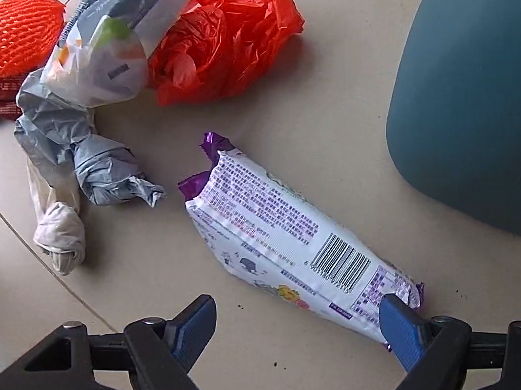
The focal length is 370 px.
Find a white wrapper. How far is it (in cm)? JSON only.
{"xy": [292, 245], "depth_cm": 21.3}
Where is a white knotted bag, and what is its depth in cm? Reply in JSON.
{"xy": [57, 231], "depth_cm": 22.1}
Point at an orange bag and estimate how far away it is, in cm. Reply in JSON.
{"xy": [224, 41], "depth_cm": 21.5}
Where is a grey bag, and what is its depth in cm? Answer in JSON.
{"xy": [73, 153], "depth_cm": 21.9}
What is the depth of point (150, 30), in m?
0.20
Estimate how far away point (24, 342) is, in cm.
25.1
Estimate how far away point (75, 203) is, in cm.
24.6
